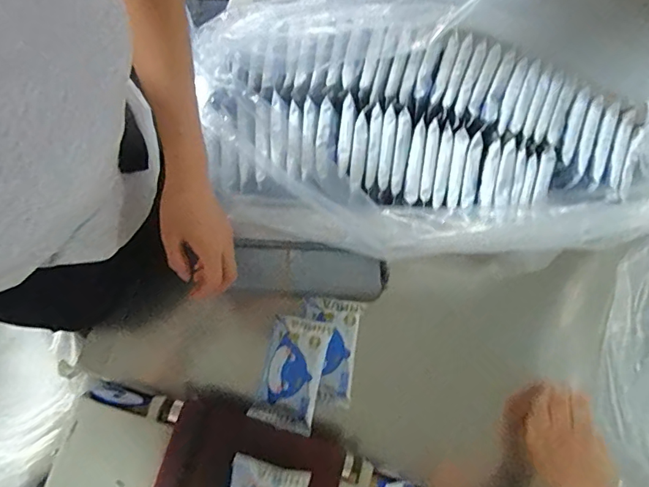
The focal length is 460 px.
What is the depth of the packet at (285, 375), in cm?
60.4
